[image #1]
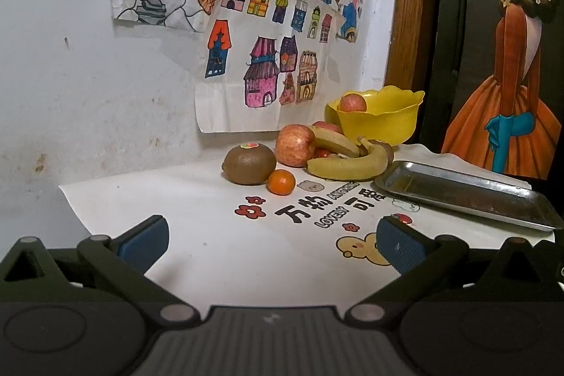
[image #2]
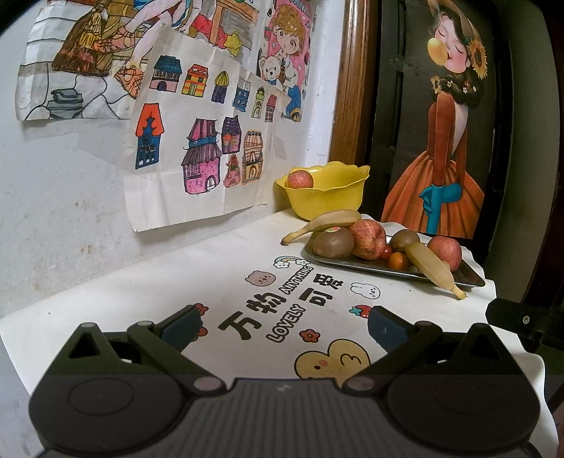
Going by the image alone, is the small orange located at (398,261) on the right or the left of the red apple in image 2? right
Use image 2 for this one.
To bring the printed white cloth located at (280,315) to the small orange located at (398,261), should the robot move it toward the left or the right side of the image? right
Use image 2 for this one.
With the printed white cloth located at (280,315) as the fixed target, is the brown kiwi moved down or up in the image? down
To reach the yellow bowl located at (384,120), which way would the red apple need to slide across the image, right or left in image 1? right
